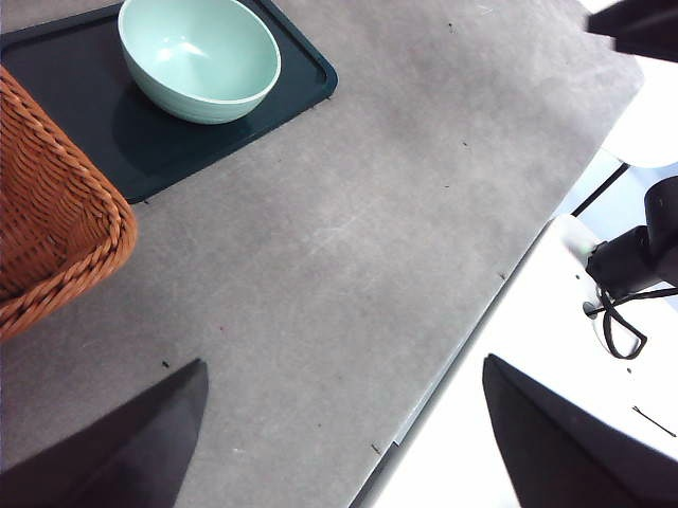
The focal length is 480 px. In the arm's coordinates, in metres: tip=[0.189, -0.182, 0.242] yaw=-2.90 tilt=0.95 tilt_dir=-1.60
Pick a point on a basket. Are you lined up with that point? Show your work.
Basket: at (67, 222)
Going straight down, the gripper lands at: (225, 476)
Offset right in the picture ≈ -0.120 m
Offset up in the picture ≈ 0.135 m
Picture right, in the arm's axes = (cos(yaw), sin(yaw)) = (cos(-2.90), sin(-2.90)) = (-0.971, -0.239)
Picture up, in the arm's axes = (-sin(yaw), cos(yaw)) = (0.239, -0.971)
Move = offset right * picture right + offset up * picture up = -0.120 * (-0.971, -0.239) + 0.135 * (0.239, -0.971) = (0.149, -0.102) m
New position = tip + move = (0.189, -0.182) + (0.149, -0.102) = (0.338, -0.284) m
Distance to move = sqrt(0.149^2 + (-0.102)^2) = 0.181 m
Lined up (within 0.02 m)? 0.181 >= 0.02, so no
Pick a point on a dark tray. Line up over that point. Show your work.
Dark tray: at (67, 60)
Going straight down, the gripper lands at: (225, 476)
Offset right in the picture ≈ -0.162 m
Offset up in the picture ≈ 0.286 m
Picture right, in the arm's axes = (cos(yaw), sin(yaw)) = (cos(-2.90), sin(-2.90)) = (-0.971, -0.239)
Picture up, in the arm's axes = (-sin(yaw), cos(yaw)) = (0.239, -0.971)
Move = offset right * picture right + offset up * picture up = -0.162 * (-0.971, -0.239) + 0.286 * (0.239, -0.971) = (0.226, -0.239) m
New position = tip + move = (0.189, -0.182) + (0.226, -0.239) = (0.415, -0.421) m
Distance to move = sqrt(0.226^2 + (-0.239)^2) = 0.329 m
Lined up before moving (within 0.02 m)? 0.329 >= 0.02, so no
